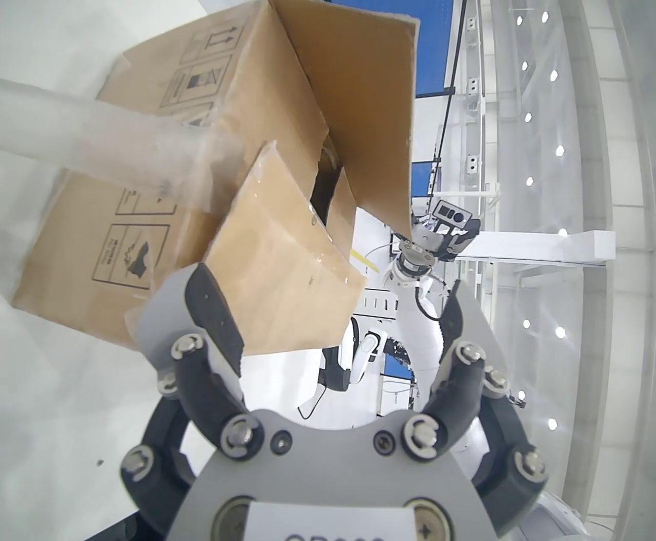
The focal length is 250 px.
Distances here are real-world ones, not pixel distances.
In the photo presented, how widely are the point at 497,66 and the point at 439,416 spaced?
26.526 feet

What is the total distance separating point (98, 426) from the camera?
213 mm

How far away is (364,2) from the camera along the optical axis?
5.581 feet

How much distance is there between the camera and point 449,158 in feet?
19.23

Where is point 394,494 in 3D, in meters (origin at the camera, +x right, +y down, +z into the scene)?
(0.013, 0.048, 0.050)

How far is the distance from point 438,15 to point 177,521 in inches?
108.04

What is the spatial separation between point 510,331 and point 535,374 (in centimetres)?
106.7

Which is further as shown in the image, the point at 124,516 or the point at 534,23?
the point at 534,23

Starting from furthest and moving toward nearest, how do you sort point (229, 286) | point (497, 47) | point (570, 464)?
1. point (497, 47)
2. point (570, 464)
3. point (229, 286)

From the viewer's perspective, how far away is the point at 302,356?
671 mm

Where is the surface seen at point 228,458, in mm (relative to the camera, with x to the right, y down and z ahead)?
(-25, 44, 55)

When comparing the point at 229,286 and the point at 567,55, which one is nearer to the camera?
the point at 229,286

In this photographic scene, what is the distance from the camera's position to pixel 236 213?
13.3cm

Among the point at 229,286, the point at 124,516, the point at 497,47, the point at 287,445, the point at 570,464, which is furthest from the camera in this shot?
the point at 497,47

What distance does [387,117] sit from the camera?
20.4 cm

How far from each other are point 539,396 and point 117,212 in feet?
23.49

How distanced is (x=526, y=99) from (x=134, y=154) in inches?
316.72

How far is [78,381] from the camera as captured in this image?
198 millimetres

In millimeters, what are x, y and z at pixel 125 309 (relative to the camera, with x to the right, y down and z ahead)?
(-102, 19, 116)

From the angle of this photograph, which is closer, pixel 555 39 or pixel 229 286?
pixel 229 286

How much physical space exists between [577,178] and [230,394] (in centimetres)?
647.4

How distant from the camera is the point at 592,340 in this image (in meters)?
4.12

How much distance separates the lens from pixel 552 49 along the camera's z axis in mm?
4468
